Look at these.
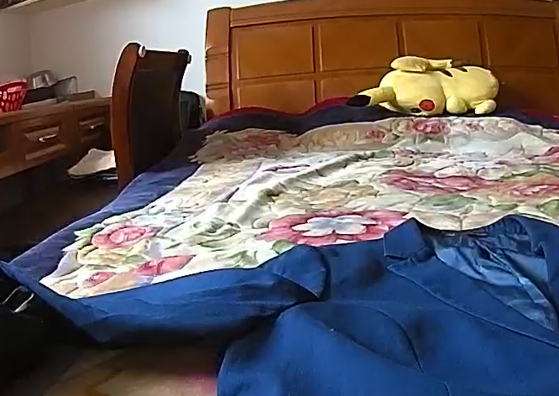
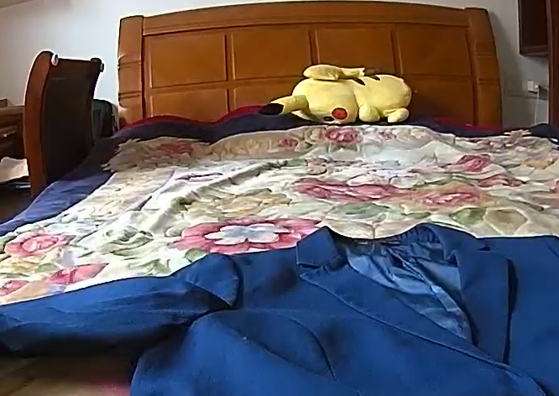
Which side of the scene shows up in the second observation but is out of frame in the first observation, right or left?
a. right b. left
a
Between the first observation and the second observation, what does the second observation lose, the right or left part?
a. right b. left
b
